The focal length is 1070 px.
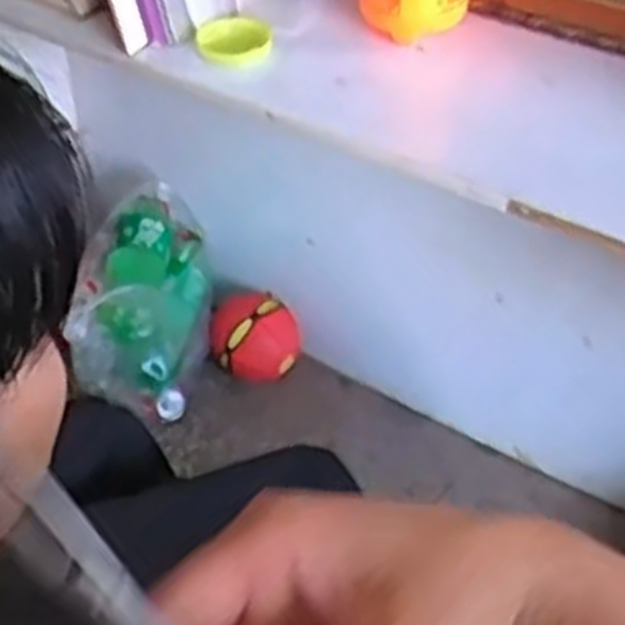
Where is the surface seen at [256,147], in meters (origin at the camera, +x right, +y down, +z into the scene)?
(-0.088, -0.256, 1.671)

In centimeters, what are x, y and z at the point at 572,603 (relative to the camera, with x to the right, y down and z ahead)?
(7.4, 8.3, 31.0)

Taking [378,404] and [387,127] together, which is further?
[378,404]

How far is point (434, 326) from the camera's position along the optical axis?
1.728 meters

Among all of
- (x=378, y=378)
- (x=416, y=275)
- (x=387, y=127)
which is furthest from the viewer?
(x=378, y=378)

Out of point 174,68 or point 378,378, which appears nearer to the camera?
point 174,68

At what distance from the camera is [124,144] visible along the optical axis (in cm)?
192.5

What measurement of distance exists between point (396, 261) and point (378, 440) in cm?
35.1

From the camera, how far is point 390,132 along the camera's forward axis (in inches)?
49.31

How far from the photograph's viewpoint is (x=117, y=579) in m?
0.251

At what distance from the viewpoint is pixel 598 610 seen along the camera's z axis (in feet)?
1.025

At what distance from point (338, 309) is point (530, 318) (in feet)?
1.115

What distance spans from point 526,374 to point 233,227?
56.0 centimetres

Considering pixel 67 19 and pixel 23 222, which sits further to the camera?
pixel 67 19

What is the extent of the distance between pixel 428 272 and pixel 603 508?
46.8cm

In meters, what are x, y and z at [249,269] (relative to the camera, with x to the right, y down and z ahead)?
(-0.113, -0.076, 1.909)

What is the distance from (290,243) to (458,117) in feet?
1.827

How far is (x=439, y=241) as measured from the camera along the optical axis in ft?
5.298

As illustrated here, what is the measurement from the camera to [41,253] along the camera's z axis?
343 millimetres

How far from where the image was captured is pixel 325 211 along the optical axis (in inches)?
66.64

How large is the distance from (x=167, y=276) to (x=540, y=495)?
69.8cm

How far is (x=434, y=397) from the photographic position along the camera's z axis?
1832 millimetres

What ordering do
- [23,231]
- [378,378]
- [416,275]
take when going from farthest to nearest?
[378,378], [416,275], [23,231]
